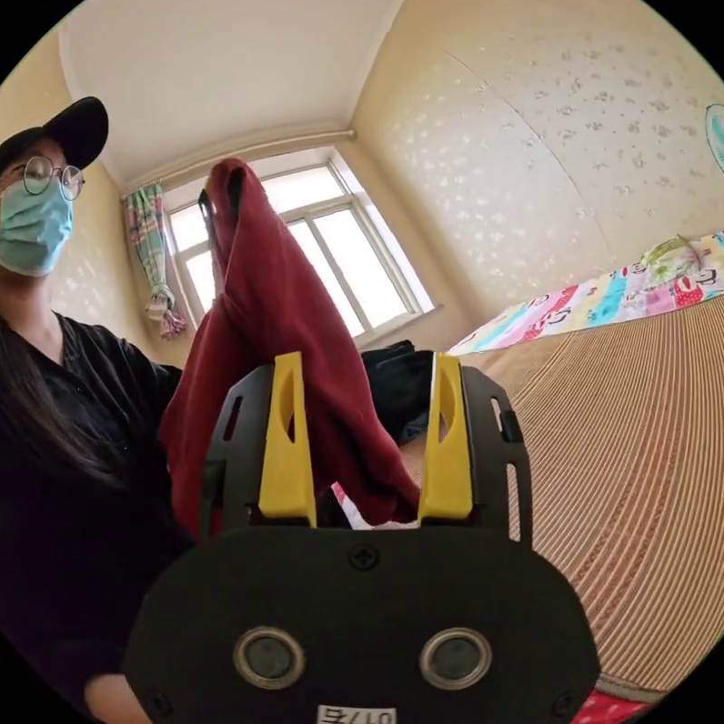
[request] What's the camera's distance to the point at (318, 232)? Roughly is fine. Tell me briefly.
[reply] Relative to the camera, the point at (318, 232) sits at a depth of 220cm.
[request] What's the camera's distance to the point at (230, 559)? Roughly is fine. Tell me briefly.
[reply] Relative to the camera, the point at (230, 559) sits at a depth of 4cm.
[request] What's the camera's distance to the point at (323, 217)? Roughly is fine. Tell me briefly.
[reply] Relative to the camera, the point at (323, 217) sits at a depth of 224cm.
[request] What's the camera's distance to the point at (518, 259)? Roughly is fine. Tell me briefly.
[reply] Relative to the camera, the point at (518, 259) sits at a depth of 149cm.
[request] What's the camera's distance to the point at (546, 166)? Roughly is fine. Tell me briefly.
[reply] Relative to the camera, the point at (546, 166) sits at a depth of 96cm.
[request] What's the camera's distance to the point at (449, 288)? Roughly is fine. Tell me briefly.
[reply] Relative to the camera, the point at (449, 288) sits at a depth of 217cm.
